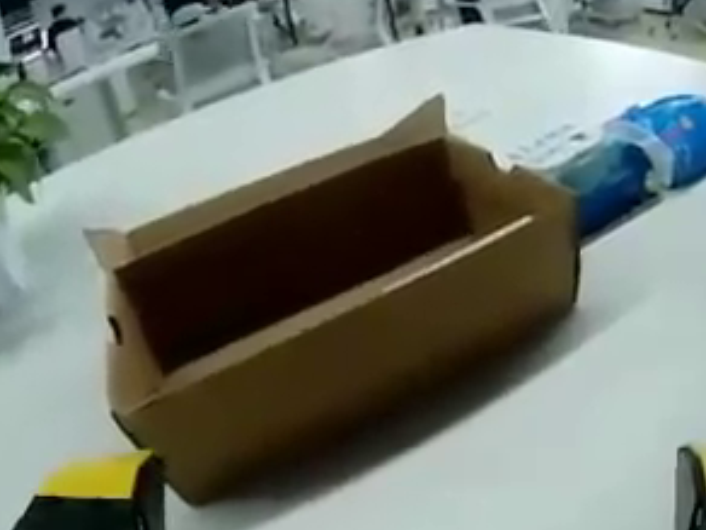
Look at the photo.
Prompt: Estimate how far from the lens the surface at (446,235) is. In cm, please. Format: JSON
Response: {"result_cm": 43.5}

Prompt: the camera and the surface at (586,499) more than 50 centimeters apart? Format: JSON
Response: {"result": false}

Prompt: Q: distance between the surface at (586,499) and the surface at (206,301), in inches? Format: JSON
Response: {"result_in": 11.5}

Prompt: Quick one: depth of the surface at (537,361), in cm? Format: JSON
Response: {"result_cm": 30.7}

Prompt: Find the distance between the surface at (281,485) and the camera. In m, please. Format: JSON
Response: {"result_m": 0.278}

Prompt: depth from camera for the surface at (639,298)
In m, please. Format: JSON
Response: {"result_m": 0.324}

